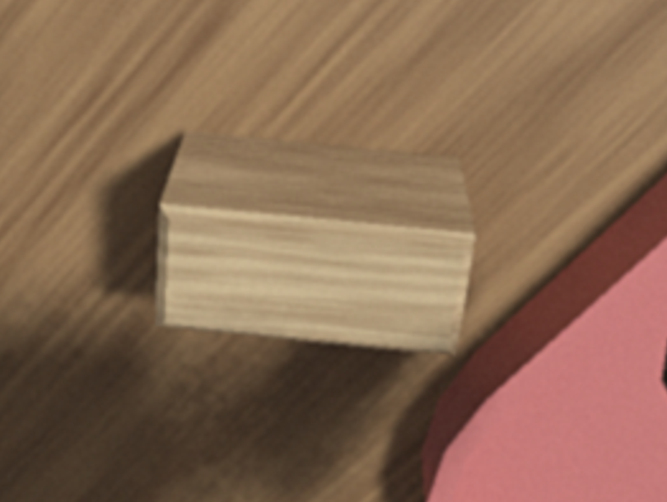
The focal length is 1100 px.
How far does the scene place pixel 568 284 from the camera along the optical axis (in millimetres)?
175

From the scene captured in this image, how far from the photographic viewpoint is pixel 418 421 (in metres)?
0.194

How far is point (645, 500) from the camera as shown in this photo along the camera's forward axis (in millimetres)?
197

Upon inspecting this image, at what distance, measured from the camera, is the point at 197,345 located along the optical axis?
187 mm

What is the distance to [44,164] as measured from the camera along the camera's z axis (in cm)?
17.1

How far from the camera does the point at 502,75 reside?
6.41 inches

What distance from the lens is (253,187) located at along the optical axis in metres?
0.152

